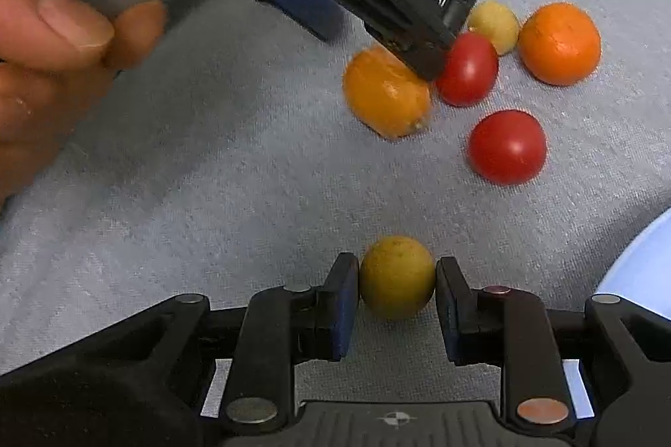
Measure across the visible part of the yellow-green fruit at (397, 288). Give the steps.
Actual size ≈ 2.5 cm
Edge pixels: (397, 235), (397, 320)
Size in the image = 320 - 235 = 85 px
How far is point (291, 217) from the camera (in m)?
0.205
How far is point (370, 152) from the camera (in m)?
0.220
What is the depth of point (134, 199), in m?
0.215
